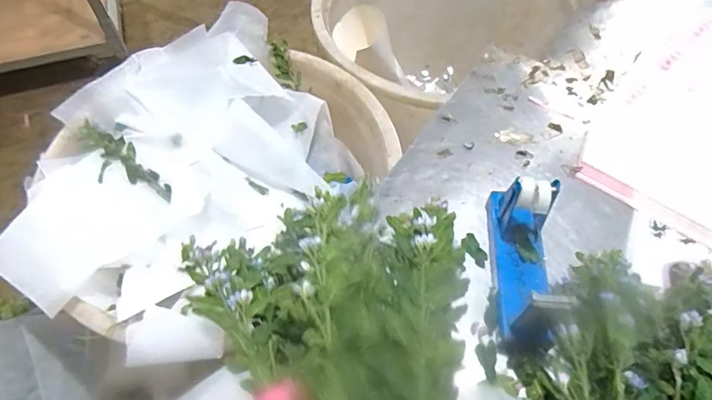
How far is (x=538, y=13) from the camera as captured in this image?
4.655 ft

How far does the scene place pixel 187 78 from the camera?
1.021 meters

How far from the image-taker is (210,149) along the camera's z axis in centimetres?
103.8

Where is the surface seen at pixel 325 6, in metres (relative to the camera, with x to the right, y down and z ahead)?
(-0.075, -0.476, 1.179)

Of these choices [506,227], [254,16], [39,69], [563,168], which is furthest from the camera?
[39,69]

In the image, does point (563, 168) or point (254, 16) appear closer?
point (563, 168)

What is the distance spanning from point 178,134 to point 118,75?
18.3cm

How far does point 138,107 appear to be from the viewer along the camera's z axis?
3.349 ft

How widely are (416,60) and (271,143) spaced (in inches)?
29.02

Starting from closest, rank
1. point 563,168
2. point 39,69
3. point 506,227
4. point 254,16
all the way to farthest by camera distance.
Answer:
point 506,227
point 563,168
point 254,16
point 39,69

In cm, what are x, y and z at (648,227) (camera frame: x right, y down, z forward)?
(37.8, 3.6, 61.9)

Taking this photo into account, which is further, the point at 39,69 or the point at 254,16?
the point at 39,69

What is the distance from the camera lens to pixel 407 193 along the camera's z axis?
653mm

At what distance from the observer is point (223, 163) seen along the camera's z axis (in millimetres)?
1039

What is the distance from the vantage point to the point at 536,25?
143.9cm

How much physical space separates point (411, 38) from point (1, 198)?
4.624 feet

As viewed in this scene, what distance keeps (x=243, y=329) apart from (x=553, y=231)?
1.320 feet

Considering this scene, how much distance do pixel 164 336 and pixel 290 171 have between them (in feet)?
1.484

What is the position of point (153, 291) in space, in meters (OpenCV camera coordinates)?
(-0.360, 0.162, 0.849)

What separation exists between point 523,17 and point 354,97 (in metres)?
0.744

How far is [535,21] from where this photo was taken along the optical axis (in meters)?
1.432

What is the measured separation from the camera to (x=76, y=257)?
799 millimetres

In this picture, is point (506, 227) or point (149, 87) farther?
point (149, 87)
